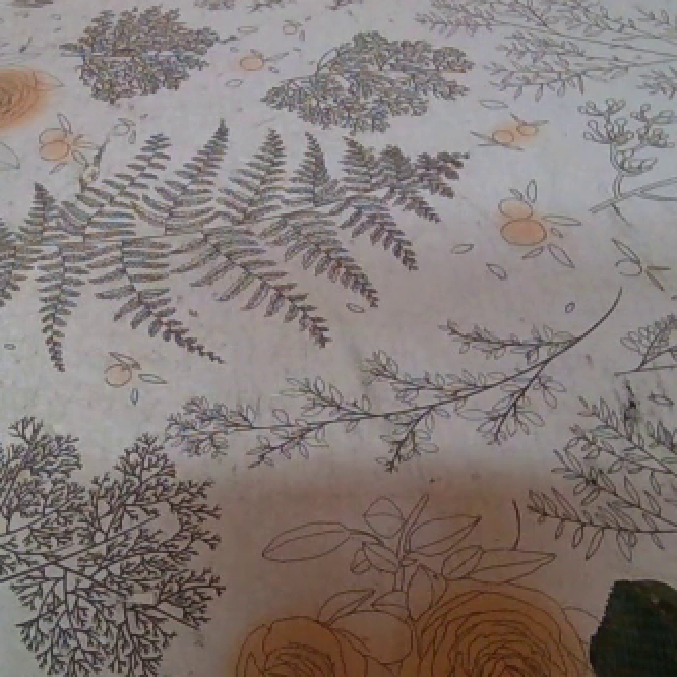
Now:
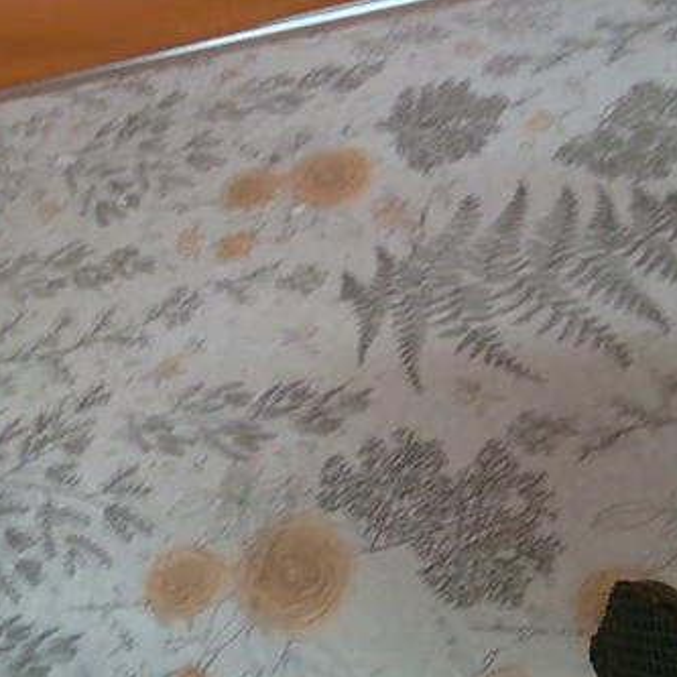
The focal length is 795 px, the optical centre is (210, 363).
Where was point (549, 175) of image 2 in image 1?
[256, 118]
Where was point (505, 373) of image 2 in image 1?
[173, 347]
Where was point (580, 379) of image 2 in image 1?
[266, 358]
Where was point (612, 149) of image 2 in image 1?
[329, 96]
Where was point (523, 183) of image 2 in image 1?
[224, 125]
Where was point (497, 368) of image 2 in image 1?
[164, 341]
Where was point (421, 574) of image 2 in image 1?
[21, 629]
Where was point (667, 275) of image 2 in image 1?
[378, 238]
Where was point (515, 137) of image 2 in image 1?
[222, 74]
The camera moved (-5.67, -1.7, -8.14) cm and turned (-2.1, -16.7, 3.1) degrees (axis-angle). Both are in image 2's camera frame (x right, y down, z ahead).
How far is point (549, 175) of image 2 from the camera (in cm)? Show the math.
In image 1: (256, 118)
Lens distortion: small
Corrected for the turn = (256, 118) rotated by (2.1, 16.7, -3.1) degrees = (486, 61)
Parallax in y = 61 - 175 = -114 px
Pixels from centre = 61 - 363 = -302 px
Depth = (focal length · move down - pixels from centre · move ahead) / parallax = (795 · (-1.7) - (-302) · (-8.14)) / (-114) = (-1351.5 - 2458.28) / (-114) = -3809.78 / (-114) = 33.4 cm
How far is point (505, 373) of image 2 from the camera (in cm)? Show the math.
In image 1: (173, 347)
Lens distortion: small
Corrected for the turn = (173, 347) rotated by (2.1, 16.7, -3.1) degrees = (407, 312)
Parallax in x = 407 - 505 = -98 px
Pixels from centre = 407 - 210 = 197 px
Depth = (focal length · move right - pixels from centre · move ahead) / parallax = (795 · (-5.67) - 197 · (-8.14)) / (-98) = (-4507.65 - (-1603.58)) / (-98) = -2904.07 / (-98) = 29.6 cm
